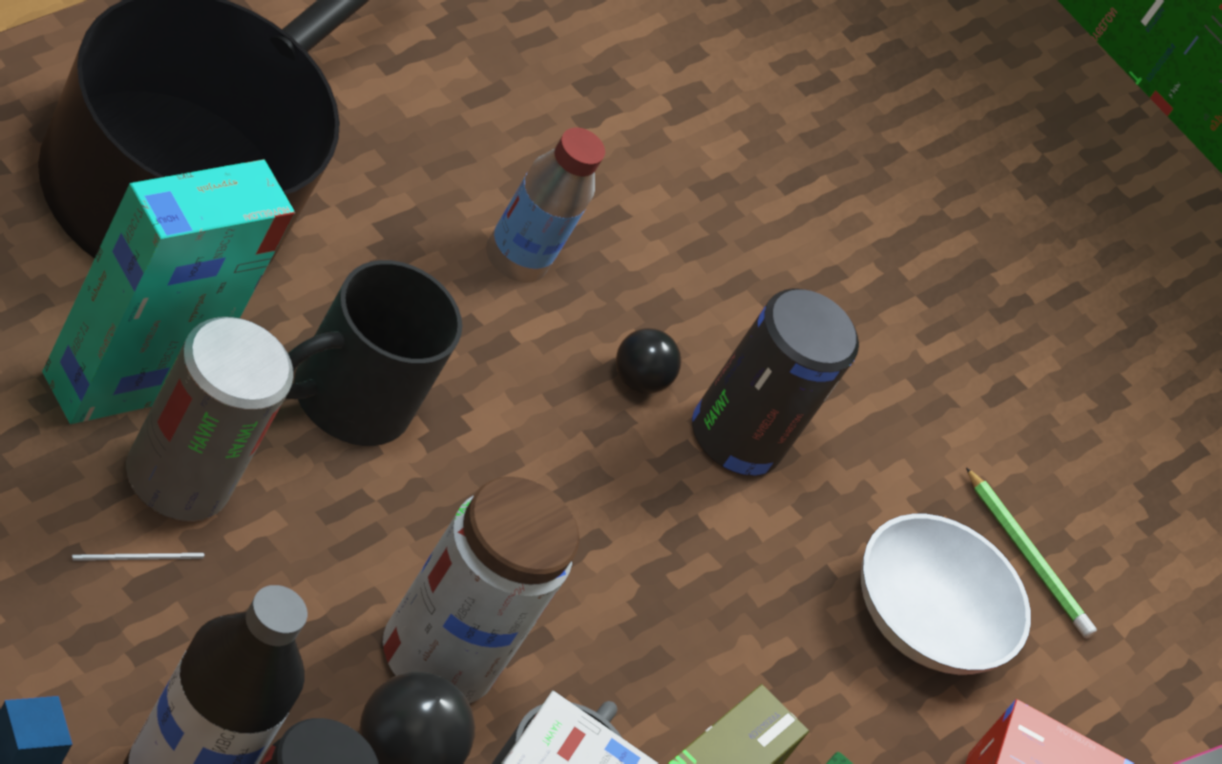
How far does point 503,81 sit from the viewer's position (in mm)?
2537

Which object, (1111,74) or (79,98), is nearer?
(79,98)

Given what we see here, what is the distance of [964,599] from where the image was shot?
2.41 m

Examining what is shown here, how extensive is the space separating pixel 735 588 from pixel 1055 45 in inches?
25.90

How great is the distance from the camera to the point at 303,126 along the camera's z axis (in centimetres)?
235.7

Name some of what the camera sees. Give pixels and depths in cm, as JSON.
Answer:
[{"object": "can", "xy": [775, 381], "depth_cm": 232.9}, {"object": "pot", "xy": [188, 105], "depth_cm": 239.9}]

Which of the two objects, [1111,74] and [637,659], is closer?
[637,659]

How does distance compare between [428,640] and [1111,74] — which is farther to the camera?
[1111,74]

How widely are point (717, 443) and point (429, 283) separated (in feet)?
0.77

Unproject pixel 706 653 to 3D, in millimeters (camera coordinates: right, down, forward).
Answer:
(60, 169, 2296)

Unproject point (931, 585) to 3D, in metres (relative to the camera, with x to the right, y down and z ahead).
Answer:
(0.209, 0.133, 2.403)

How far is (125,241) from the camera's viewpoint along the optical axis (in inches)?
83.11

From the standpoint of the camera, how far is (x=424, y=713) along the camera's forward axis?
82.61 inches

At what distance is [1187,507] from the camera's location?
8.368 feet

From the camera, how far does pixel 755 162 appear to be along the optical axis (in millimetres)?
2589

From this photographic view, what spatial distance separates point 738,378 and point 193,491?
380 millimetres

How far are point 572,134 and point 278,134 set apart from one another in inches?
7.51

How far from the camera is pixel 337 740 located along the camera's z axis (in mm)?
2011
